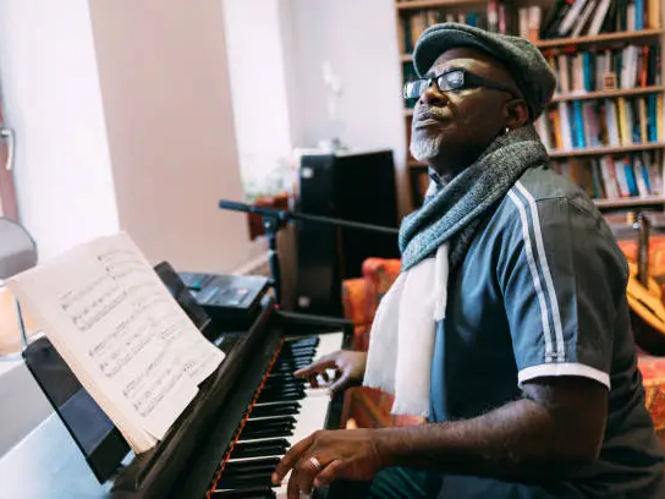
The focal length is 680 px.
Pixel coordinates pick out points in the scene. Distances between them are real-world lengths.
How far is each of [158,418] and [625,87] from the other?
11.9 feet

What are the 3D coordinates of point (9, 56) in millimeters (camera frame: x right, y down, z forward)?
(-874, -521, 1816)

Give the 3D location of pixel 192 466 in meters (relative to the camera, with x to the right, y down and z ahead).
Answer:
(-0.23, 0.36, 1.10)

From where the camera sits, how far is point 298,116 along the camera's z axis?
418 centimetres

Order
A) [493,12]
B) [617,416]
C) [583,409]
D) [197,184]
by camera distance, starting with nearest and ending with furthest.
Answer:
[583,409] < [617,416] < [197,184] < [493,12]

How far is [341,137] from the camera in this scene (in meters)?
4.26

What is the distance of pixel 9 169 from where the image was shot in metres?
1.83

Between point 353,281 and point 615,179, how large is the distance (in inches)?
93.5

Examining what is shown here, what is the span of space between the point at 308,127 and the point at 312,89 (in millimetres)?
236

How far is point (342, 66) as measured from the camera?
4.18 meters

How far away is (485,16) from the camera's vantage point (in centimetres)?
398

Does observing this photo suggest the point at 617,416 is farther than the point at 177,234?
No

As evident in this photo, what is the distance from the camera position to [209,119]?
247cm

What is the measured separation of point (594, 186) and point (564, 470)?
3.32m

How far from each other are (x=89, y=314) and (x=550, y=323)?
66cm

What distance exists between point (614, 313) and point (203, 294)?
988 mm

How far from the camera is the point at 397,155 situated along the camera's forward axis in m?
4.14

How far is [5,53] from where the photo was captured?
181cm

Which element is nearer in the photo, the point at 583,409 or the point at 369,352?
the point at 583,409

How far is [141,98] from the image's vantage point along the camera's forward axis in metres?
2.00

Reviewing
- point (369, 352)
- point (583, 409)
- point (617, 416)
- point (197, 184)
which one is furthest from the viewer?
point (197, 184)

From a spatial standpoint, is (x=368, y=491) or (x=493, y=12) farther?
(x=493, y=12)

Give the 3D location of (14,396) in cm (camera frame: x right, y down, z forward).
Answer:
(-66, 30, 139)
